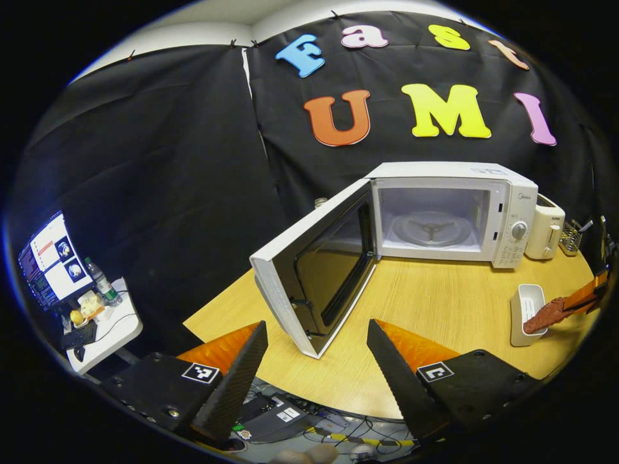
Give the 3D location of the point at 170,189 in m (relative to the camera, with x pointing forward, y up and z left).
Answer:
(0.713, 0.204, 0.592)

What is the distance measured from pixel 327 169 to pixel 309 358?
0.81 meters

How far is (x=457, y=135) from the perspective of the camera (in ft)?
1.85

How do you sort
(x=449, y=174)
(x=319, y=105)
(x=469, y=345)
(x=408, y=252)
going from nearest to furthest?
(x=469, y=345) < (x=449, y=174) < (x=408, y=252) < (x=319, y=105)

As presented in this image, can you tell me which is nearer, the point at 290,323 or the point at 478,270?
the point at 290,323

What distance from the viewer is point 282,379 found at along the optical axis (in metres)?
0.26

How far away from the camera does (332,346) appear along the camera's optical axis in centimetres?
30.7

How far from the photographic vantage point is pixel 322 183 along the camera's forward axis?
0.90 meters

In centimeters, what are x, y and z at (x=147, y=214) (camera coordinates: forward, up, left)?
(67.6, 8.9, 69.6)

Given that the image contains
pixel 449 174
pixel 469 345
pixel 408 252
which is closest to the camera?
pixel 469 345

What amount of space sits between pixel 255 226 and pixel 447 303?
0.85m

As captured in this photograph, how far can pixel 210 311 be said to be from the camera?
452 mm

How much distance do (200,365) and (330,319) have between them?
27.8 centimetres

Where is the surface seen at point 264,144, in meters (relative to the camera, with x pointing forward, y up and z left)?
(0.891, 0.474, 0.220)

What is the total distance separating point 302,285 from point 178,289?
2.888 feet

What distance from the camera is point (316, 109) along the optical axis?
0.76m

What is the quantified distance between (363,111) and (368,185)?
553 millimetres

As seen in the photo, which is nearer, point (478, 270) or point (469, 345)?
point (469, 345)

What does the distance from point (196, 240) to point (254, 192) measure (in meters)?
0.36

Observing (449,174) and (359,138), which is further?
(359,138)

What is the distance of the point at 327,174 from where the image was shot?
0.87 m

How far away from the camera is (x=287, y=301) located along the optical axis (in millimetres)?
221

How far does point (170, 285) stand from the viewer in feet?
2.59
